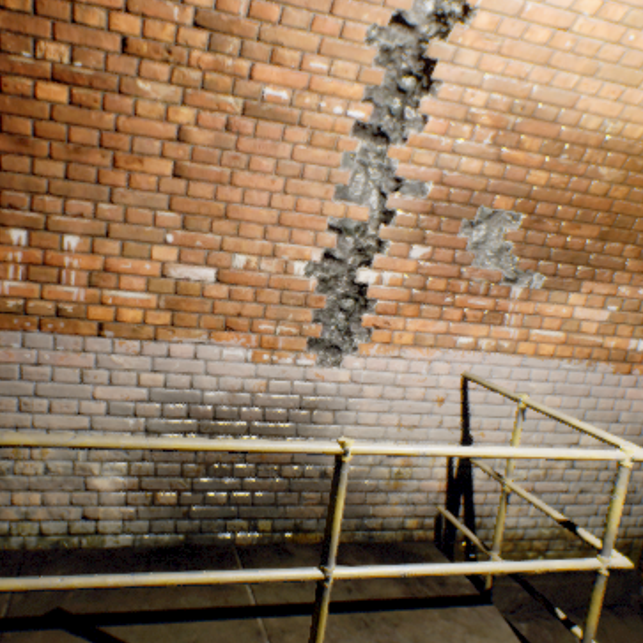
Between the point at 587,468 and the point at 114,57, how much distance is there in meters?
4.21

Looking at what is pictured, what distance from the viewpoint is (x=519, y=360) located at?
13.4 ft

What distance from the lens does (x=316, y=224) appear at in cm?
332

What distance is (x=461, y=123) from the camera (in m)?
3.28

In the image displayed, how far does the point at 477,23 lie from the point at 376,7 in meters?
0.54

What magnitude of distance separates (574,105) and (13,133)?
306cm

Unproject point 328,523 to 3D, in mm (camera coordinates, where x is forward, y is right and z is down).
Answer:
(2165, 15, 759)

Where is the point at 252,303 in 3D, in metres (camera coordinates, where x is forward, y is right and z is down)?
(3.33, -0.42, -0.11)

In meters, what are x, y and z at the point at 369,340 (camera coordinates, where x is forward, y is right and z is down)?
(3.65, 0.28, 0.12)

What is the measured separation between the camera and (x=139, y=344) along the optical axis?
315cm

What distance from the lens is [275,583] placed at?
3284 mm

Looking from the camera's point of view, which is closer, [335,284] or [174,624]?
[174,624]

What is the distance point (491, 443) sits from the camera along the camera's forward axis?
4135 mm

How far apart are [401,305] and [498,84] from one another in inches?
53.6

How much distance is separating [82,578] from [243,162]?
84.3 inches

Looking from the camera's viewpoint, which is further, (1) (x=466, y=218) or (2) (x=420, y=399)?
(2) (x=420, y=399)

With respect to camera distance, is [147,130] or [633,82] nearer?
[147,130]

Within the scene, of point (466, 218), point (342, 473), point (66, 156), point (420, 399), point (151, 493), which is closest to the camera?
point (342, 473)

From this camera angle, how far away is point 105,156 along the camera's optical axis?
282cm

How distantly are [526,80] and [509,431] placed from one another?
2.30 m

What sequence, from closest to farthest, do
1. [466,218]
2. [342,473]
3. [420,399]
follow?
[342,473], [466,218], [420,399]

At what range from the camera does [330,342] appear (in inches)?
140

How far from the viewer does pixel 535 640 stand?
4.18m
